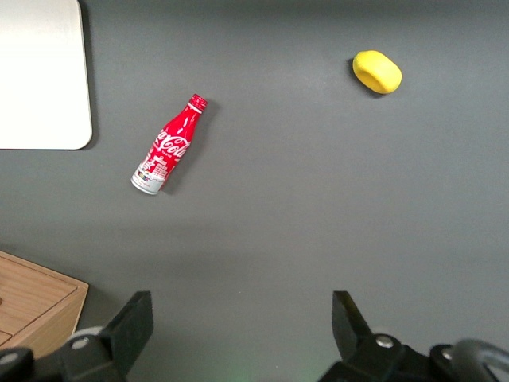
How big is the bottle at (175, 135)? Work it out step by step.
Real size ≈ 18.6 cm
Edge pixels: (141, 189), (201, 97)
Size in the image = √((201 − 141)² + (189 − 97)²) = 110 px
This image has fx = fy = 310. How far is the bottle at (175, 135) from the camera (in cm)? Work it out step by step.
Depth = focal length × real size / size in the image = 310 × 18.6 / 110 = 52.4 cm
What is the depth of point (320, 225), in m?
0.575
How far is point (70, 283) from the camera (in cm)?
59.1
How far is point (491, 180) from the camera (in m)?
0.553
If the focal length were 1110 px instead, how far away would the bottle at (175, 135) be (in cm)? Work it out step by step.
Depth = focal length × real size / size in the image = 1110 × 18.6 / 110 = 187.7 cm
